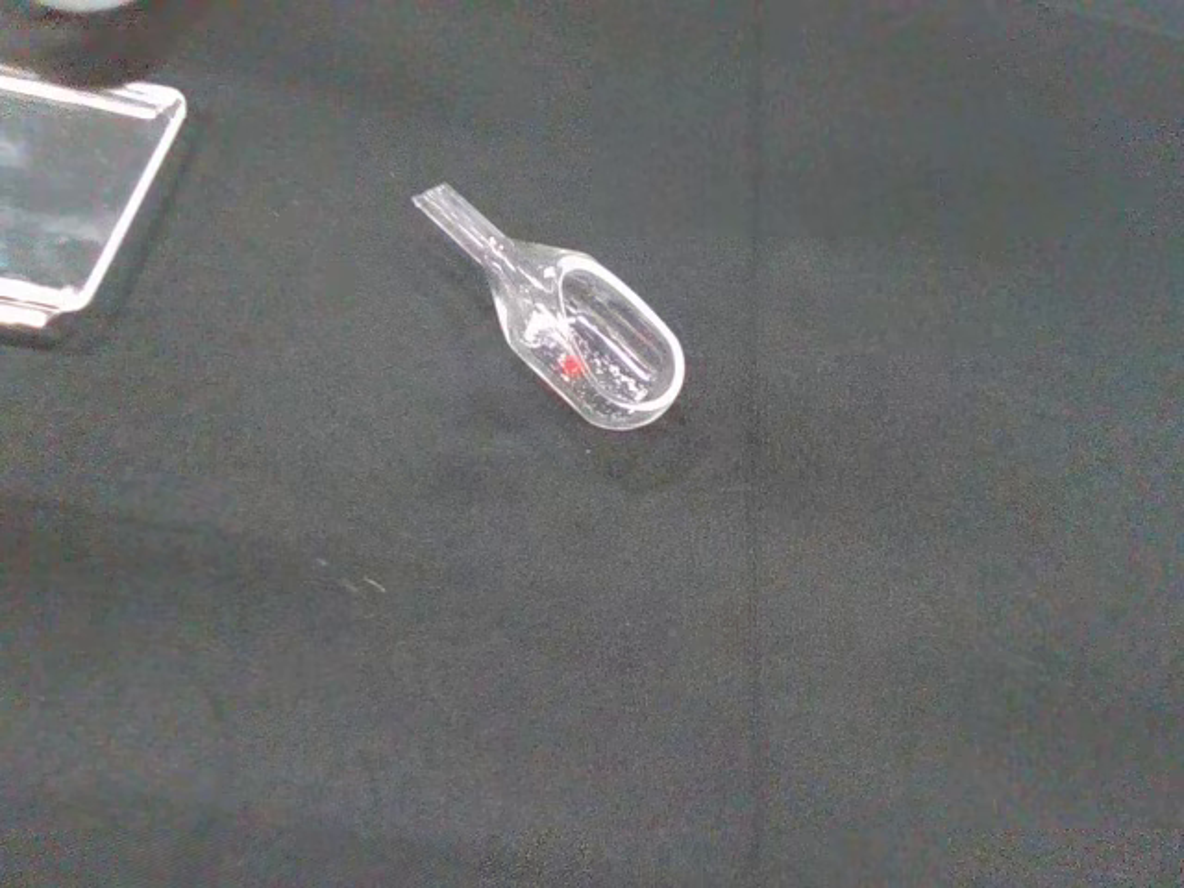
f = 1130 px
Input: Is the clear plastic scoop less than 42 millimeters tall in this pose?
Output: yes
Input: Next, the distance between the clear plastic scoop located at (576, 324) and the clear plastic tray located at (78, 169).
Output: 156 millimeters
